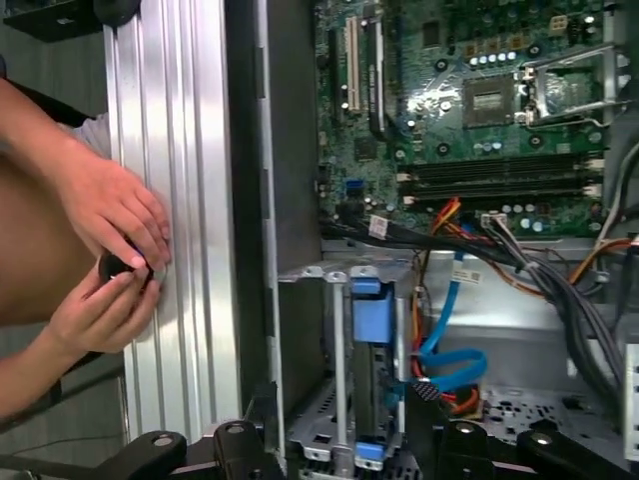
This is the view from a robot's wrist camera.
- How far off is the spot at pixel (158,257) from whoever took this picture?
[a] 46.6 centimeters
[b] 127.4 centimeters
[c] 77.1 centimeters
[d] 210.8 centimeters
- [a] 46.6 centimeters
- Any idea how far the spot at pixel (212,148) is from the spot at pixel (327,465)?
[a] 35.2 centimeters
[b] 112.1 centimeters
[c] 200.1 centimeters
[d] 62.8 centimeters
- [a] 35.2 centimeters
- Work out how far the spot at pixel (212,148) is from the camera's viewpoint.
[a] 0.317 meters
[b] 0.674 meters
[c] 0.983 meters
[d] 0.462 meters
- [d] 0.462 meters
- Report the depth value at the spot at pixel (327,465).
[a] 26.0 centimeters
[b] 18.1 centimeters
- [a] 26.0 centimeters
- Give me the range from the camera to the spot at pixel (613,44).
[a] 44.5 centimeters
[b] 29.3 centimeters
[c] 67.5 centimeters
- [b] 29.3 centimeters
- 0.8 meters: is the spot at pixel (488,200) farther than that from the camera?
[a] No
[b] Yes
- [a] No
